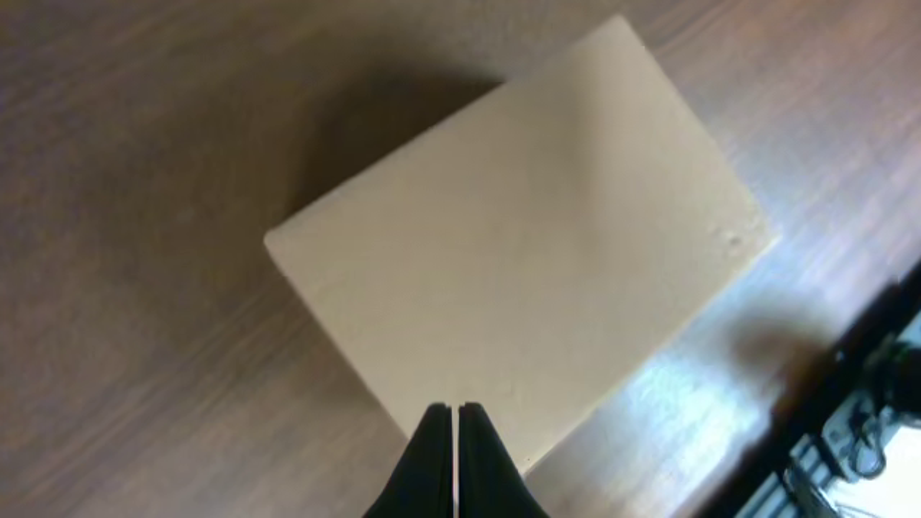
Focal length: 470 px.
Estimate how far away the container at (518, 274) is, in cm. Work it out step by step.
Physical span ≈ 15.0 cm
Edges: (438, 125), (624, 380)
Span in the image = √((624 - 438)² + (380 - 125)²) = 316 px
Depth = focal length × physical span / span in the image = 470 × 15.0 / 316 = 22.3 cm
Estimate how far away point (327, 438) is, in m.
0.285
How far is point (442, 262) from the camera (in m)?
0.198
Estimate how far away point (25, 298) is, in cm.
23.7
